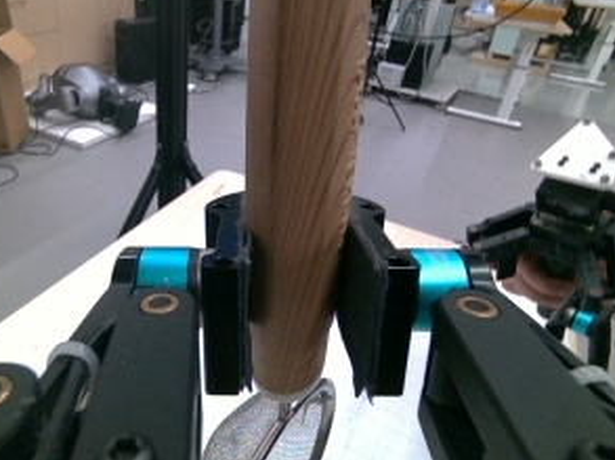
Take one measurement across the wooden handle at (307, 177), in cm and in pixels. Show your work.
Real size ≈ 2.0 cm
Opposite edges: (246, 173), (351, 181)
Apparent size = √((351 − 246)² + (181 − 173)²) = 105 px
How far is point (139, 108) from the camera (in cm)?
244.7
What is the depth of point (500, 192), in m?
2.25
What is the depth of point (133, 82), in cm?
322.5
